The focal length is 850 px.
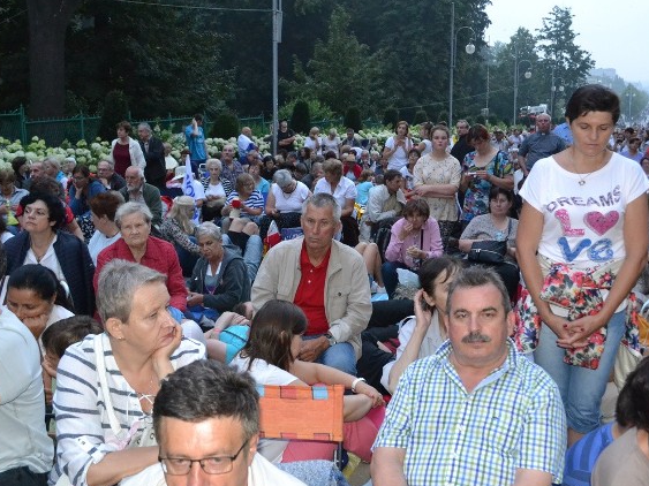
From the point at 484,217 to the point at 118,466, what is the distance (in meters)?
6.10

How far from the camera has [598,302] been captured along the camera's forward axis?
3962 mm

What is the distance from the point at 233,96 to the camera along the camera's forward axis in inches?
1709

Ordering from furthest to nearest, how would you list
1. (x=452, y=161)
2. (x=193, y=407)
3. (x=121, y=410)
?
(x=452, y=161) > (x=121, y=410) > (x=193, y=407)

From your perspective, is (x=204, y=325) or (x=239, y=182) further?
(x=239, y=182)

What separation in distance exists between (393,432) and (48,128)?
2004 centimetres

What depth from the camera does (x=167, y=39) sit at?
109 ft

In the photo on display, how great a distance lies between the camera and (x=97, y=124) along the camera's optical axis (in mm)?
23115

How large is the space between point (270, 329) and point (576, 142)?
1.77m

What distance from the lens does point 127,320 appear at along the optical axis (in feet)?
11.0

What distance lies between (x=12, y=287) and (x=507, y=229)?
4985 millimetres

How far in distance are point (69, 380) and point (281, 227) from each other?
6.18 m

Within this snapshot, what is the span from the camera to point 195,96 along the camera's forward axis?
3421cm

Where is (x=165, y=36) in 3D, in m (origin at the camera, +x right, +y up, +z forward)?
(-6.12, 7.98, 33.12)

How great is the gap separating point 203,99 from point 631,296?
104 ft

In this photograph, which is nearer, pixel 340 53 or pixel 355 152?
pixel 355 152

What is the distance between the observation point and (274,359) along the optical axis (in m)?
4.37

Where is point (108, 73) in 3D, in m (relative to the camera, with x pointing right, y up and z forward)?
(-7.97, 6.30, 31.93)

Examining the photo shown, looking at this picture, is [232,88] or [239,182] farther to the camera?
[232,88]

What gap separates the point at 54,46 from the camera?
26.4 meters

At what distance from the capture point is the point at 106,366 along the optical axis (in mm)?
3380

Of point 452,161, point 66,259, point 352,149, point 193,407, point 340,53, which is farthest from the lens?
point 340,53

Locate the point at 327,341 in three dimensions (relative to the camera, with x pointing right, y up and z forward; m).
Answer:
(0.02, -0.63, 5.50)
